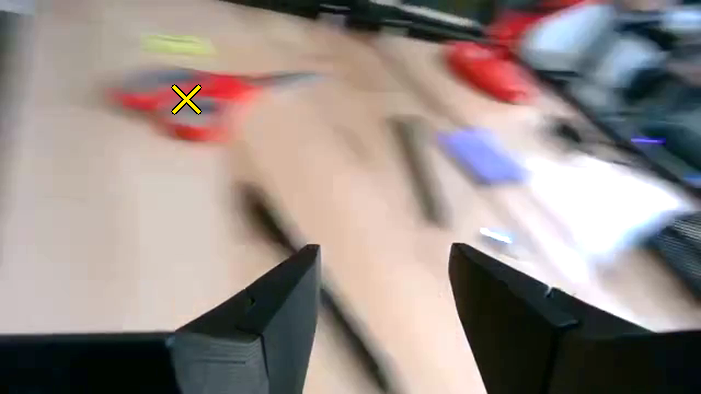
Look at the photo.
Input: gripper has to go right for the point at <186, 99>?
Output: No
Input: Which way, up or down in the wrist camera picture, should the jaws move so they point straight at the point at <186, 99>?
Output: Up.
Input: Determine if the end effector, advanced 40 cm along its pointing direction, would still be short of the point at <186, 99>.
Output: No
